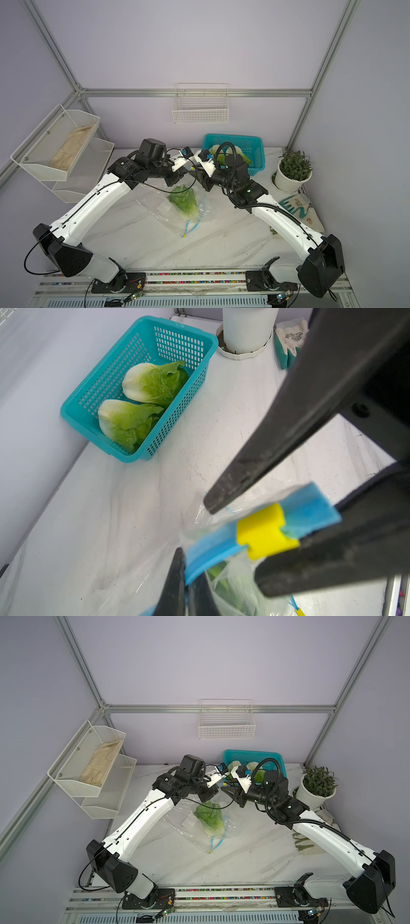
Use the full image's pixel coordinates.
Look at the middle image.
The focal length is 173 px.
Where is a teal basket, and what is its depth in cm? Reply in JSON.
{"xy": [175, 343], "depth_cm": 48.7}
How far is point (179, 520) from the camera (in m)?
0.39
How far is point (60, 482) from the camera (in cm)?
49.7
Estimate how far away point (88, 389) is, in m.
0.45
